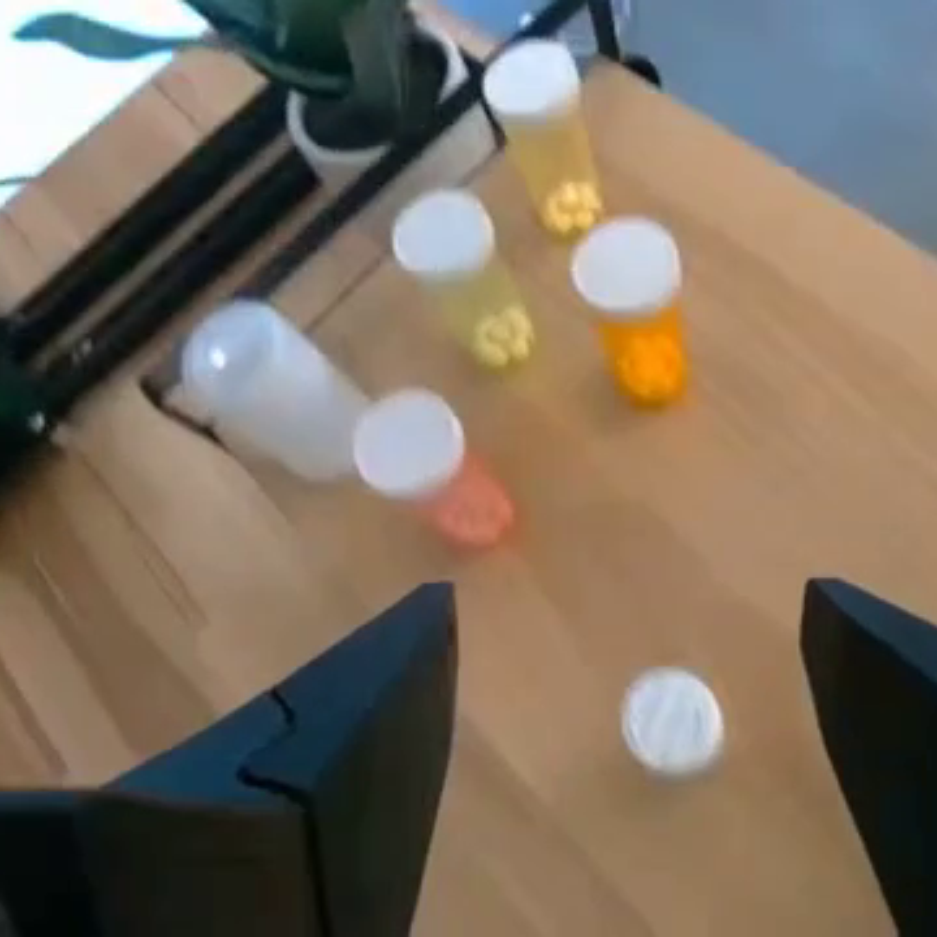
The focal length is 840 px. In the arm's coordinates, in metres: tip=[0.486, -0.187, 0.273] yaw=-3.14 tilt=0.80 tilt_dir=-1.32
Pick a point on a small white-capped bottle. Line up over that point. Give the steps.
Small white-capped bottle: at (675, 722)
Where the gripper would land: (694, 688)
Error right in the picture: about -0.004 m
Error up in the picture: about -0.007 m
Picture right, in the arm's axes = (cos(yaw), sin(yaw)) = (cos(-3.14), sin(-3.14)) = (-1.000, -0.002)
Picture up, in the arm's axes = (-sin(yaw), cos(yaw)) = (0.002, -1.000)
Move = error right * picture right + error up * picture up = -0.004 * (-1.000, -0.002) + (-0.007) * (0.002, -1.000) = (0.004, 0.007) m
New position = tip + move = (0.486, -0.187) + (0.004, 0.007) = (0.490, -0.180) m
Length of the move = sqrt(0.004^2 + 0.007^2) = 0.008 m
Already lined up (within 0.02 m)? 0.008 < 0.02, so yes
